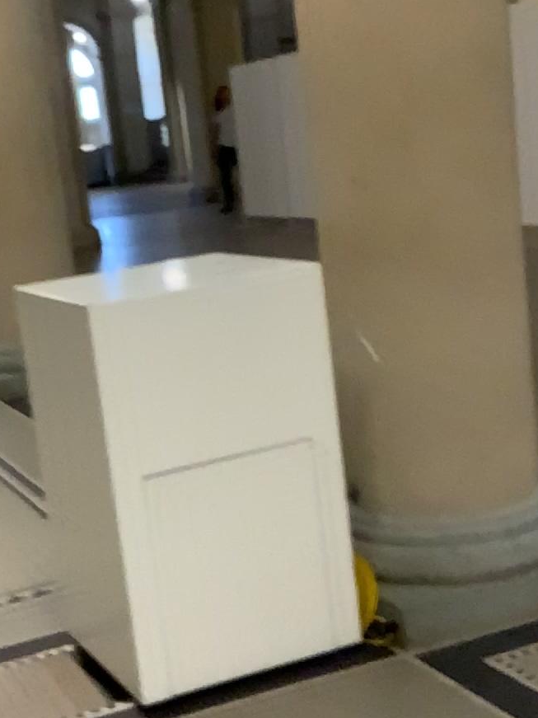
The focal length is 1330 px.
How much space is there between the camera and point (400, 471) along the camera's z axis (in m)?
3.54

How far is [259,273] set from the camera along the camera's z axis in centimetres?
320

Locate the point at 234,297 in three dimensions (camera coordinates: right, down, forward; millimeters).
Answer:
(-83, -143, 3143)

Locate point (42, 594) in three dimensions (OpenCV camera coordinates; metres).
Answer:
(-0.69, 0.72, 4.00)

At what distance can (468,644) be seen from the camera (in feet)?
11.1

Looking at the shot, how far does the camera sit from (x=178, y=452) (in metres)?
3.11

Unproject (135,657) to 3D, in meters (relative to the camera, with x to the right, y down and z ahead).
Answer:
(-0.32, 0.71, 3.16)

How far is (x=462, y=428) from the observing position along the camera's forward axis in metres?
3.50

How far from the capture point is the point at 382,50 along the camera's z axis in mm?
3317

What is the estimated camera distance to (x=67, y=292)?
3.08m

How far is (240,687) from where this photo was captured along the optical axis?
3237mm

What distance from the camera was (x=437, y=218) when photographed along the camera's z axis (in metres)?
3.38
